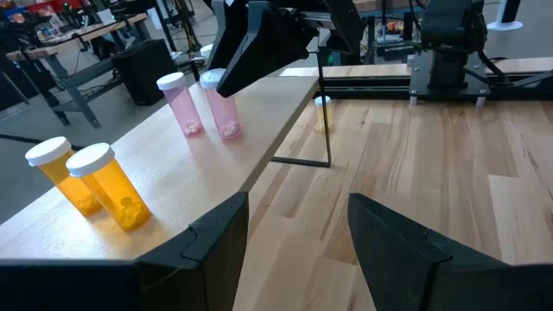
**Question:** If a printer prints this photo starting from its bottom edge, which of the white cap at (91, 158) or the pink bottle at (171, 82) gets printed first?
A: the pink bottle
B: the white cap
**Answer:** B

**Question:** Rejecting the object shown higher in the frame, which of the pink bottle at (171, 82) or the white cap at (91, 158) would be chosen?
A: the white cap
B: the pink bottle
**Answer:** A

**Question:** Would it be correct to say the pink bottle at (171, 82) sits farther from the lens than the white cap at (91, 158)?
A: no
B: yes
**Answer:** B

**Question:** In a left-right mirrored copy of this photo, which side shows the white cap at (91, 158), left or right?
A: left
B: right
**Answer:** B

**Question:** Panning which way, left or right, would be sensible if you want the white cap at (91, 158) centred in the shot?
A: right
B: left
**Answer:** B

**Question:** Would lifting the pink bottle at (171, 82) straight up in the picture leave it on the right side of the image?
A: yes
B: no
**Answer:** B

